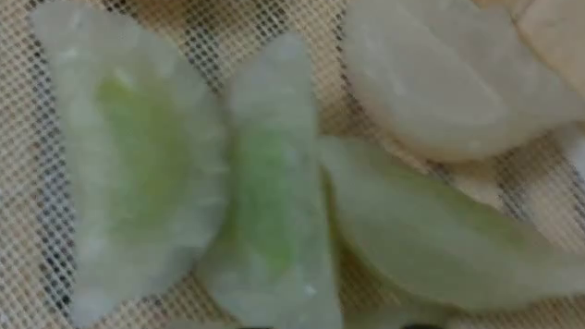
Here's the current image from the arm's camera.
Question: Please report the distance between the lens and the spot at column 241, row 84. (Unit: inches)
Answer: 5.7 in

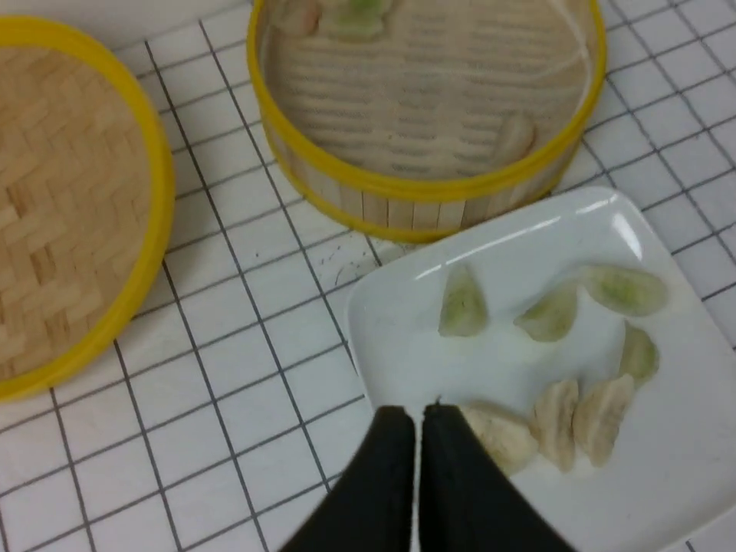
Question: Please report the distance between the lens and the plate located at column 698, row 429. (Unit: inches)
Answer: 17.5 in

